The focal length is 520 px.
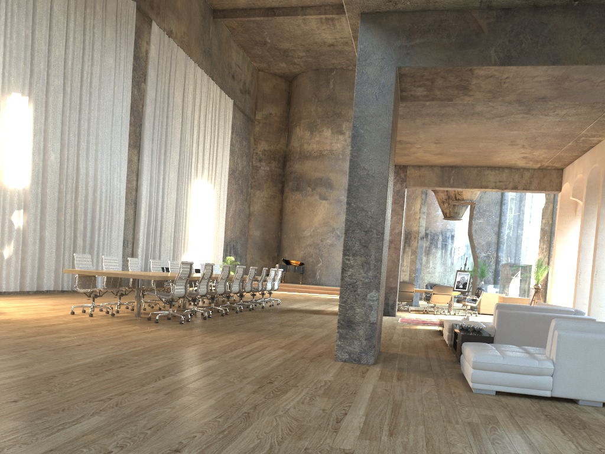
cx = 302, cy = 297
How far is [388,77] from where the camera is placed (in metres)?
5.65

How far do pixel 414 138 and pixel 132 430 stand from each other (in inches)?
360

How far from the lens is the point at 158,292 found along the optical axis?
28.1 feet

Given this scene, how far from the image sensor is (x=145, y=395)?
148 inches

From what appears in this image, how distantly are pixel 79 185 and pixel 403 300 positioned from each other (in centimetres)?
956

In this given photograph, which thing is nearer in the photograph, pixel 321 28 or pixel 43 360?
pixel 43 360

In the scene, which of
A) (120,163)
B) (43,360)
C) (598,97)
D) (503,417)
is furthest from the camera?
(120,163)

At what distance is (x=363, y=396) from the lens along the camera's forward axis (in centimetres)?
421

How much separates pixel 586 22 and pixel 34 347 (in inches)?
258

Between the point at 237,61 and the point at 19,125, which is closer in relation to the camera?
the point at 19,125

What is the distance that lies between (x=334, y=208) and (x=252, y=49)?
8.65 meters

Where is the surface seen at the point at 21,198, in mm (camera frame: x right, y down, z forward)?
(-6325, -2226, 11690)

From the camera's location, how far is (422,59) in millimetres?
5575

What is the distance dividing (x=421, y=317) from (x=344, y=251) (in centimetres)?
860

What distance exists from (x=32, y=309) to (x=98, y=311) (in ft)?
3.57

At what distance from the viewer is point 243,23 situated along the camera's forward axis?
22.6 m

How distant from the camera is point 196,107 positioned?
20.3 m

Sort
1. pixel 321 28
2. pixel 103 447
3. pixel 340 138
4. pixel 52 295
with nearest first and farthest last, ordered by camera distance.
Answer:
pixel 103 447, pixel 52 295, pixel 321 28, pixel 340 138

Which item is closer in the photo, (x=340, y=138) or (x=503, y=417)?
(x=503, y=417)

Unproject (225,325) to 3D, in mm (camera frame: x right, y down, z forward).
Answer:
(-1278, 470, 8675)

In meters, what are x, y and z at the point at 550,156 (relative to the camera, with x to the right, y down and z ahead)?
(5.41, -3.05, 11.30)

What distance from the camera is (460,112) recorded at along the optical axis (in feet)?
28.8

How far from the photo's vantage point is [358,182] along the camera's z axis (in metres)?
5.76
